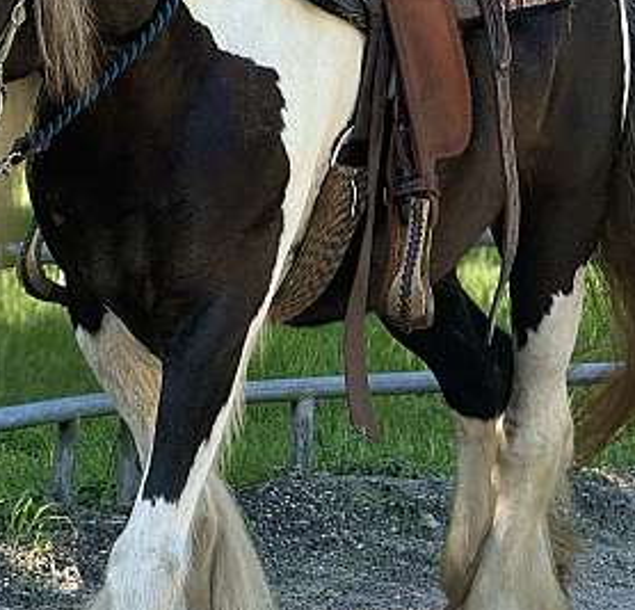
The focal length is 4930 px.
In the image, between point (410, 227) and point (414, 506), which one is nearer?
point (410, 227)

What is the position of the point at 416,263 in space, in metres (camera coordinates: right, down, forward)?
(0.17, -0.07, 8.54)

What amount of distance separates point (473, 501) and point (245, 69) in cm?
200

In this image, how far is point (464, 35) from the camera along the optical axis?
884 centimetres

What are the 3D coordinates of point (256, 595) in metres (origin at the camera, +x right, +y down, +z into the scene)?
(-0.11, 0.50, 8.55)

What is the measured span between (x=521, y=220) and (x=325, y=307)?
2.59 ft

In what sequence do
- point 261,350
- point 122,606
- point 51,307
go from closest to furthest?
point 122,606 < point 261,350 < point 51,307

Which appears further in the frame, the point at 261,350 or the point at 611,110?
the point at 261,350

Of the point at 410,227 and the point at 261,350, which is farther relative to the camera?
the point at 261,350

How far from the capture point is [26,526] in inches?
423

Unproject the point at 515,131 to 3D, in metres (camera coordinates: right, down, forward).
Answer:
(0.37, -0.32, 9.19)

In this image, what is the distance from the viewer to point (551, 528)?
9.76 meters

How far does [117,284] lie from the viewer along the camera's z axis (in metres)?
7.75

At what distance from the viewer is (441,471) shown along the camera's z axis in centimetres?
1209

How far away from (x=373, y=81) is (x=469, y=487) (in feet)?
4.70

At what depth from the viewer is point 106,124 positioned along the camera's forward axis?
751cm

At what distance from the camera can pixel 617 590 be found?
11.2 metres

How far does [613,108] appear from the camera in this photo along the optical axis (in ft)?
31.5

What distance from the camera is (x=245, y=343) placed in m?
7.78

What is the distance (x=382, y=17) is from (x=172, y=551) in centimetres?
118

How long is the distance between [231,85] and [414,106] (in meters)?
0.69

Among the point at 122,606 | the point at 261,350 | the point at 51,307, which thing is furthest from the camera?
the point at 51,307

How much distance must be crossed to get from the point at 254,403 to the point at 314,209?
3540mm
